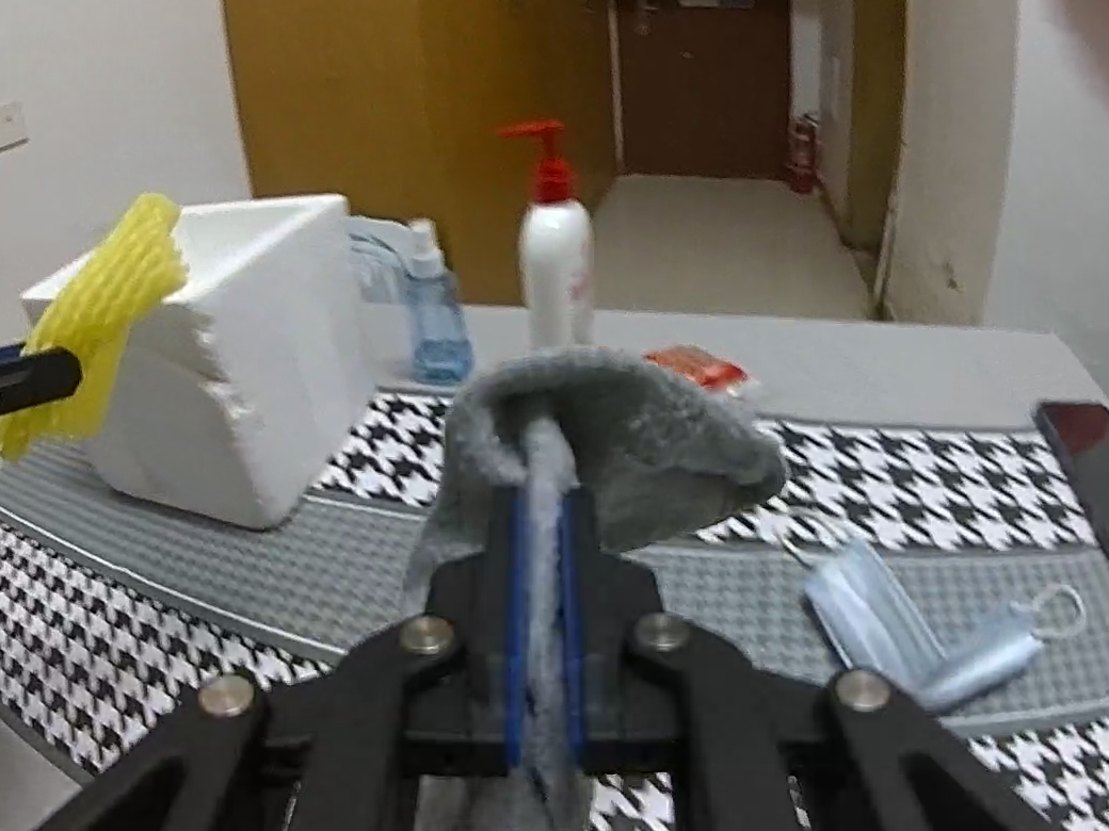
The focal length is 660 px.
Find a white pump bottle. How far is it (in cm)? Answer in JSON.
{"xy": [556, 264], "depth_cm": 41.4}
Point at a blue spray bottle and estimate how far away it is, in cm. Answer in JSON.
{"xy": [438, 318], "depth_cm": 49.4}
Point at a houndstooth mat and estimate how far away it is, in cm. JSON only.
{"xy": [1019, 467], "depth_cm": 35.2}
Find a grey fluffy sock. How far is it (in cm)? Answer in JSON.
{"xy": [625, 435], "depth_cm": 13.2}
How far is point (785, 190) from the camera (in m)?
3.552
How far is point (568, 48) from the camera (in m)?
2.653
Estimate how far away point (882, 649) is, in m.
0.237
